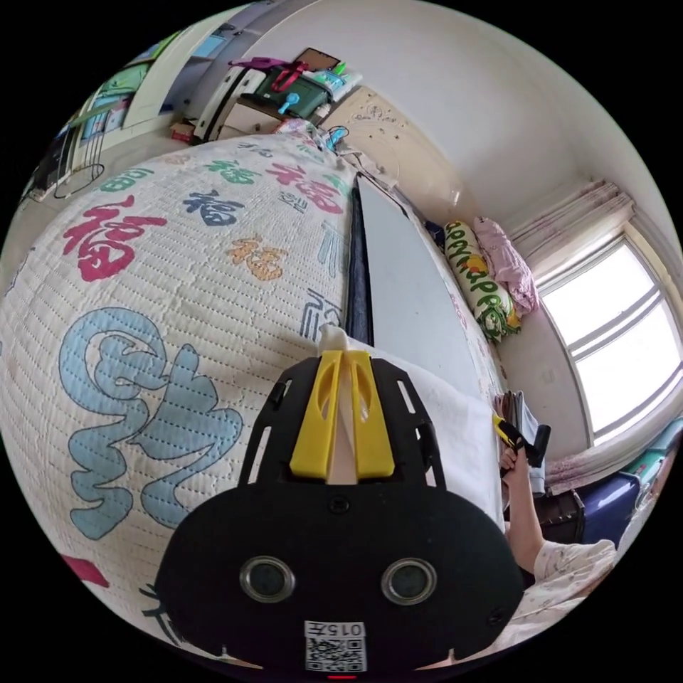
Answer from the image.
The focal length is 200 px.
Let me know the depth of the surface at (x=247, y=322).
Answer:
About 28.1 cm
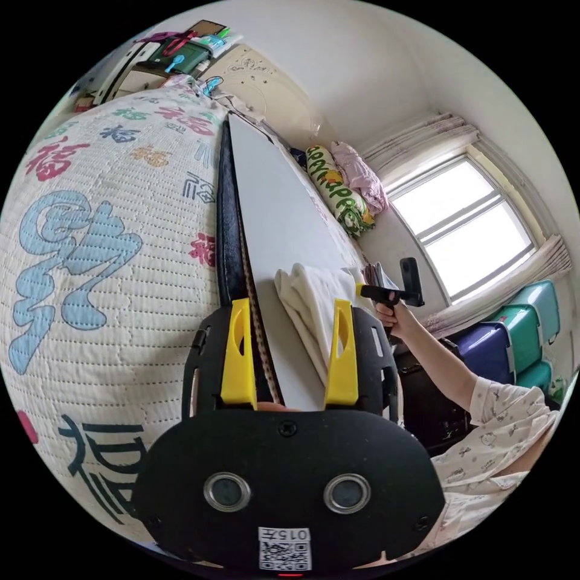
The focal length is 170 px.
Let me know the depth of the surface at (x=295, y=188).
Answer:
About 101.5 cm
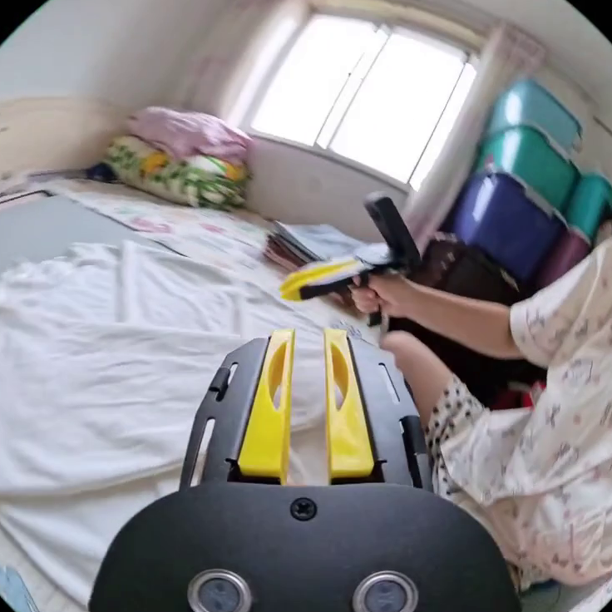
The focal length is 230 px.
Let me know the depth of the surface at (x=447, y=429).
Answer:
About 71.2 cm
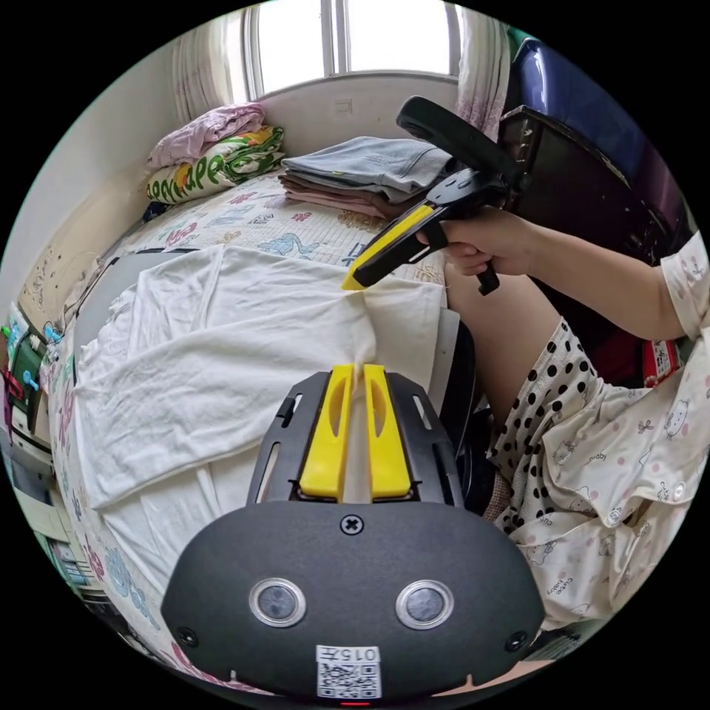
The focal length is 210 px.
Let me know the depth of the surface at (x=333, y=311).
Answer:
About 37.4 cm
